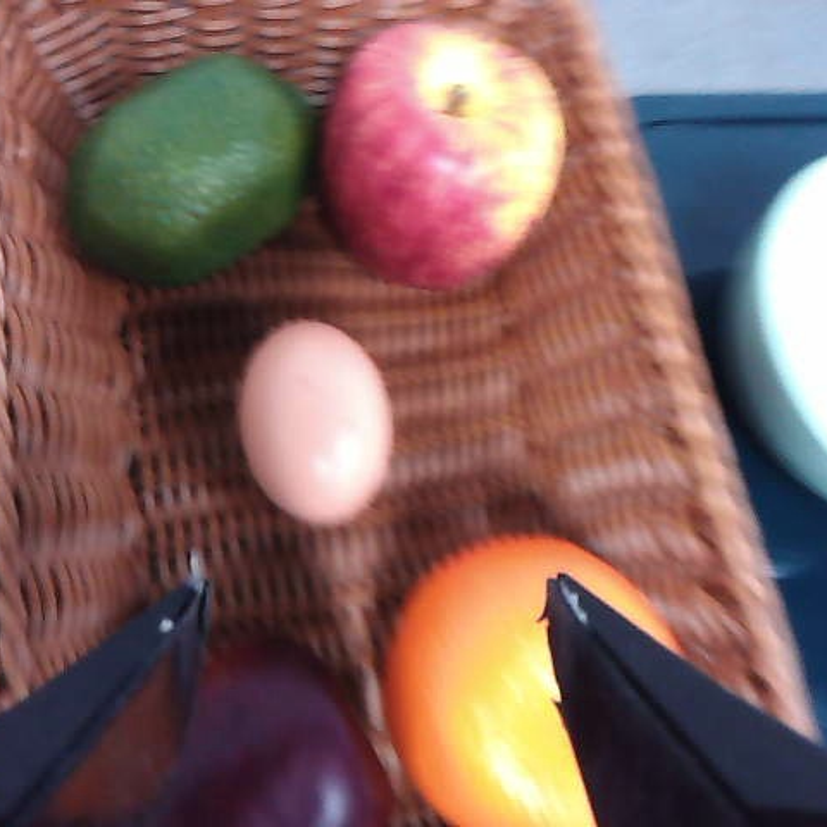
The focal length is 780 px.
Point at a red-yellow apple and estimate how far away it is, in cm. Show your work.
Position in the image: (441, 155)
Endpoints: (325, 126), (553, 188)
Size in the image = √((553 − 325)² + (188 − 126)²) = 236 px
Real size ≈ 6.9 cm
Distance = focal length × real size / size in the image = 780 × 6.9 / 236 = 22.8 cm
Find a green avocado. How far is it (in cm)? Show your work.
Position in the image: (188, 173)
Endpoints: (78, 244), (303, 100)
Size in the image = √((303 − 78)² + (244 − 100)²) = 267 px
Real size ≈ 7.8 cm
Distance = focal length × real size / size in the image = 780 × 7.8 / 267 = 22.8 cm
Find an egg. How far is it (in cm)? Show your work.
Position in the image: (316, 422)
Endpoints: (315, 323), (315, 524)
Size in the image = 524 − 323 = 201 px
Real size ≈ 5.8 cm
Distance = focal length × real size / size in the image = 780 × 5.8 / 201 = 22.5 cm
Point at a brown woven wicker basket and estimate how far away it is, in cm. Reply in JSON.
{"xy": [553, 395], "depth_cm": 26.0}
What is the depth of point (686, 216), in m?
0.32
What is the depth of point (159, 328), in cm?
25.3
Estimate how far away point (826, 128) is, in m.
0.35
